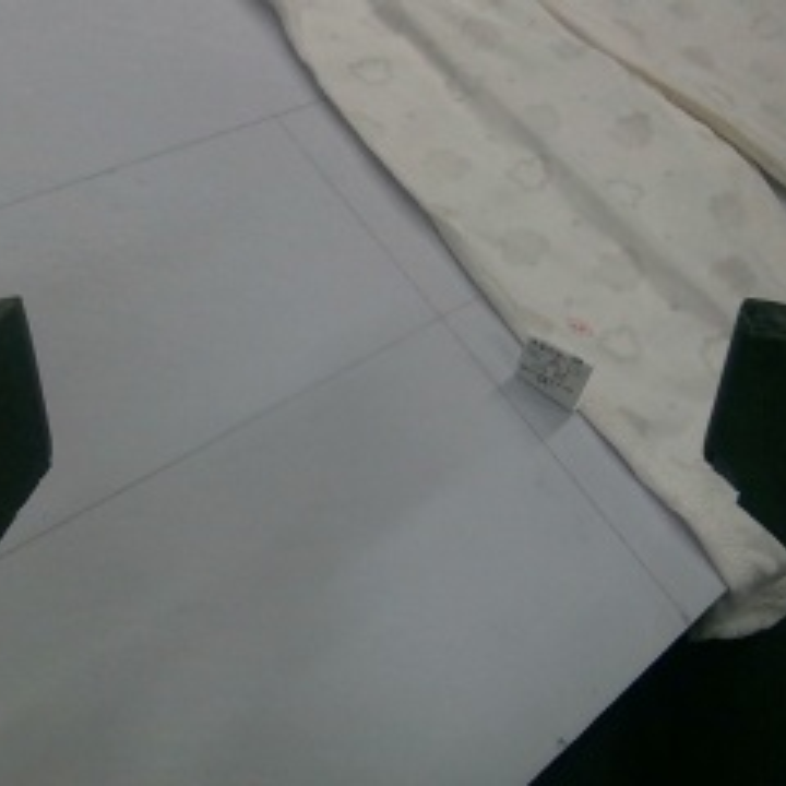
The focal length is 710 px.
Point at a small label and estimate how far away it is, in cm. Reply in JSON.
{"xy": [555, 371], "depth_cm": 19.9}
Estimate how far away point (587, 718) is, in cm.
16.8
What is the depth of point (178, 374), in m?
0.19
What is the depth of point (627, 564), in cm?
18.9
